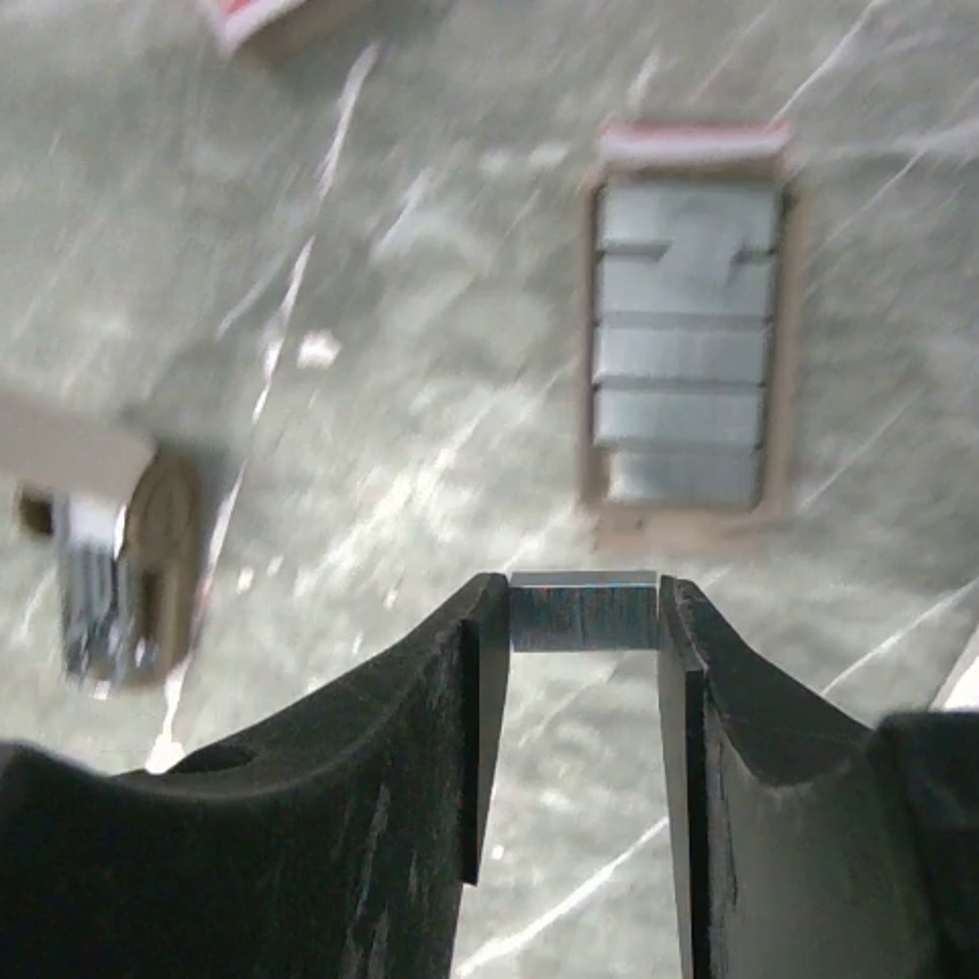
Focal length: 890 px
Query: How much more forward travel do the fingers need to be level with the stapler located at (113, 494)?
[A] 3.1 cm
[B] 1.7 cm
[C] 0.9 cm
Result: A
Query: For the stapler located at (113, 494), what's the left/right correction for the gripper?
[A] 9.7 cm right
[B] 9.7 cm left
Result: B
